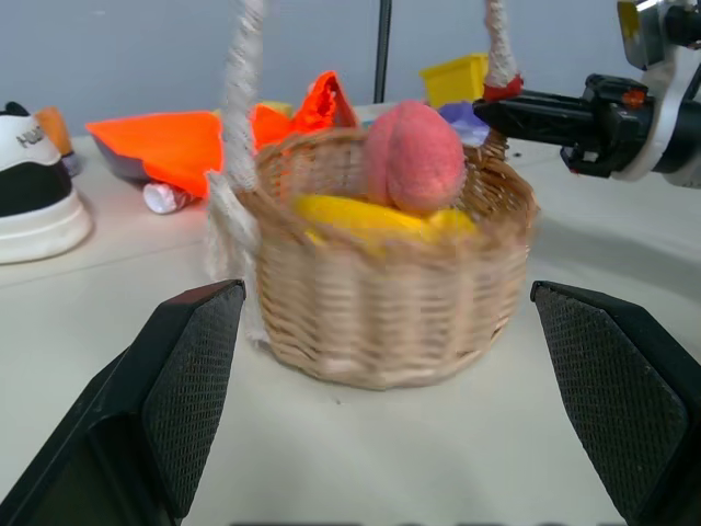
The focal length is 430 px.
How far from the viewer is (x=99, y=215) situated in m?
0.43

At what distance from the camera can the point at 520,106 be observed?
279 mm

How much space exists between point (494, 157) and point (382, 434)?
0.685 ft

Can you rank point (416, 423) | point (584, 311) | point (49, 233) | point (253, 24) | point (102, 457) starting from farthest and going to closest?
point (49, 233), point (416, 423), point (253, 24), point (584, 311), point (102, 457)

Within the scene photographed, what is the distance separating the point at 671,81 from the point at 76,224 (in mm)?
449

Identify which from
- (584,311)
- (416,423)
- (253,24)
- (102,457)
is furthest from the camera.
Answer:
(416,423)

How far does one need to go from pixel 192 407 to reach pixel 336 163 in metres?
0.31

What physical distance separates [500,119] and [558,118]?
0.04 meters

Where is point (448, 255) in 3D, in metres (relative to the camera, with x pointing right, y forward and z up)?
(0.048, 0.214, 0.004)

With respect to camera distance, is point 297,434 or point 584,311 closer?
point 584,311

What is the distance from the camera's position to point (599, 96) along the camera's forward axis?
0.877ft

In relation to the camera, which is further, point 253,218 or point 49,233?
point 49,233

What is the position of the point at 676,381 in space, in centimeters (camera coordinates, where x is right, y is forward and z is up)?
(4.6, 6.0, -1.7)

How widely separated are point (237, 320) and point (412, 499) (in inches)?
5.97

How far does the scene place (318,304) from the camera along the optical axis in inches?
8.97

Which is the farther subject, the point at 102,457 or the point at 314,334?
the point at 314,334

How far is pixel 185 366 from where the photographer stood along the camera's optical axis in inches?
2.73

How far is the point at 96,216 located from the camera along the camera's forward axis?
427mm

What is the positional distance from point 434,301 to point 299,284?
0.233ft

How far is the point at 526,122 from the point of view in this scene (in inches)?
11.14

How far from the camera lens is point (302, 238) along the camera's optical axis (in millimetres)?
214

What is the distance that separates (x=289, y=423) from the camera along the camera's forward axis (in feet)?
0.76

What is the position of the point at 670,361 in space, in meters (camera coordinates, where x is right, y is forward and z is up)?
(0.048, 0.064, -0.015)
